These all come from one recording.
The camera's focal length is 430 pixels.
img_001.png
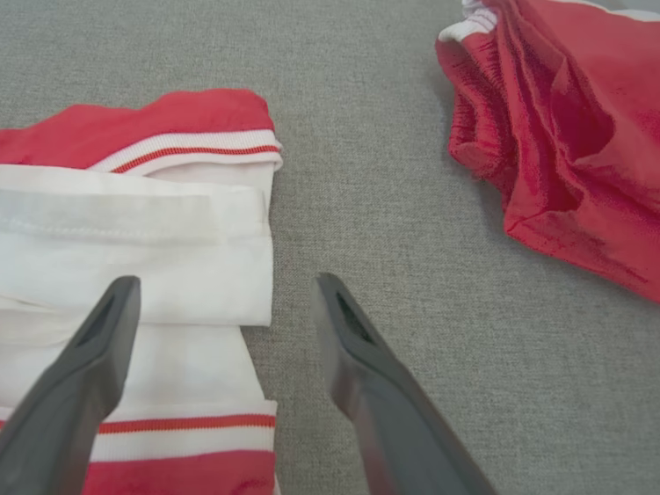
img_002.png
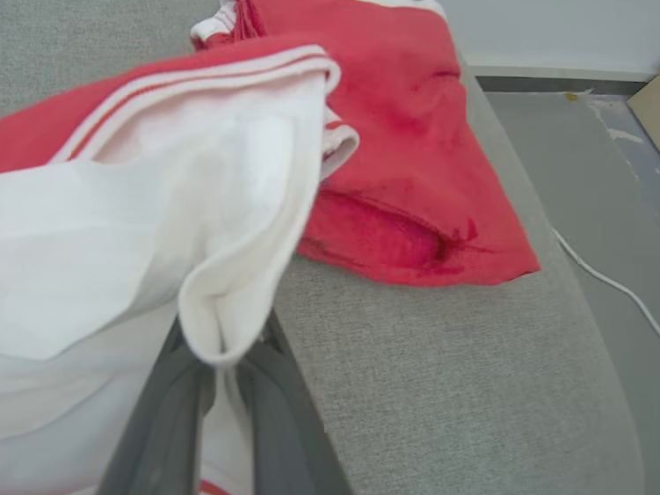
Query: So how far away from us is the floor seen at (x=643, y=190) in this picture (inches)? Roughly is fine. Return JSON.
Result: {"answer_in": 40}
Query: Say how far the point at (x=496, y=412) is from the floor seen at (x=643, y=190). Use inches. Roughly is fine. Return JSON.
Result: {"answer_in": 39}
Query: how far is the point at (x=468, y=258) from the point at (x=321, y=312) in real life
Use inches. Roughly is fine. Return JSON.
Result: {"answer_in": 3}
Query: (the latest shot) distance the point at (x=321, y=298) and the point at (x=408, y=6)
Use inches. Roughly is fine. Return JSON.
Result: {"answer_in": 7}
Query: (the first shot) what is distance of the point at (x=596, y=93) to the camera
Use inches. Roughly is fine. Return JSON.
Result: {"answer_in": 7}
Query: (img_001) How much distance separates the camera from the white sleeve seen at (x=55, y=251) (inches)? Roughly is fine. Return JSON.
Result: {"answer_in": 5}
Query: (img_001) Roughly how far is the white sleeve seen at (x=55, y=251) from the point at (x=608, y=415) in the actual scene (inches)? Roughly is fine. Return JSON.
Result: {"answer_in": 8}
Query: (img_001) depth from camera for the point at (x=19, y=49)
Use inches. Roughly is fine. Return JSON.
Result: {"answer_in": 9}
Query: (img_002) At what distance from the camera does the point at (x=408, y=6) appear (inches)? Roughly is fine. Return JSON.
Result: {"answer_in": 11}
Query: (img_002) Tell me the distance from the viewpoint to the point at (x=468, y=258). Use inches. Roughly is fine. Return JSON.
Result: {"answer_in": 8}
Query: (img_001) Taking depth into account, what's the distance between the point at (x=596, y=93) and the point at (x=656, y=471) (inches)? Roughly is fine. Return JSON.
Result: {"answer_in": 5}
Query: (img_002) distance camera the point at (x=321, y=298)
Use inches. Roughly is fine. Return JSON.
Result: {"answer_in": 8}
